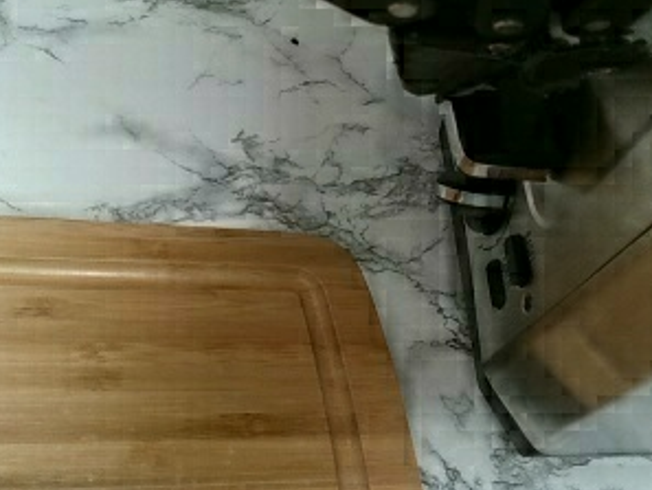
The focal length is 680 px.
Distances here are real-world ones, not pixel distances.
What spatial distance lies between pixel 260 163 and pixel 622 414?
0.16 m

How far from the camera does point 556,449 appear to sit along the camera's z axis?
0.21m

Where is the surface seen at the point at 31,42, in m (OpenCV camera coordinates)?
(-0.123, -0.084, 0.287)

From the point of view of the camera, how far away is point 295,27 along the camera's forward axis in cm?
32.3

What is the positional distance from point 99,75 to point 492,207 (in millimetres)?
173

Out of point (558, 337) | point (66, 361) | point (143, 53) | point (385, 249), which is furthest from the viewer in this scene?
point (143, 53)

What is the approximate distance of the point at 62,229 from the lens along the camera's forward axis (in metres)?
0.23

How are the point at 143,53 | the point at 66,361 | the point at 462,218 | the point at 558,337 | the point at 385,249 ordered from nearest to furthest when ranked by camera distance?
the point at 558,337
the point at 66,361
the point at 462,218
the point at 385,249
the point at 143,53

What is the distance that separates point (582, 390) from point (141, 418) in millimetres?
125

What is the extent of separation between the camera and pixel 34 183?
25.4 centimetres

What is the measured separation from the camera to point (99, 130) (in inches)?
10.68

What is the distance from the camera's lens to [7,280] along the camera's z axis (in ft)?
0.70

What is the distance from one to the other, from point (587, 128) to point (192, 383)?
135 millimetres

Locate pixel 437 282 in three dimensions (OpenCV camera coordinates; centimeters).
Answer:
(4.4, 1.5, 26.7)

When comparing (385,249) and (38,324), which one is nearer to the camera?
(38,324)

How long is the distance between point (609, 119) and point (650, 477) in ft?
0.49

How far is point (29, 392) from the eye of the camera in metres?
0.20

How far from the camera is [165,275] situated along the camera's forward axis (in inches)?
8.88

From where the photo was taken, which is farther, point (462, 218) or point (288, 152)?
point (288, 152)

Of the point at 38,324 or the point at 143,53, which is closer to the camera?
the point at 38,324

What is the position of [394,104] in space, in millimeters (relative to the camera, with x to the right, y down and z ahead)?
(31, -65, 310)

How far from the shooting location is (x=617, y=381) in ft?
0.56

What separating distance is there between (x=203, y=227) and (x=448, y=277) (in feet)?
0.32
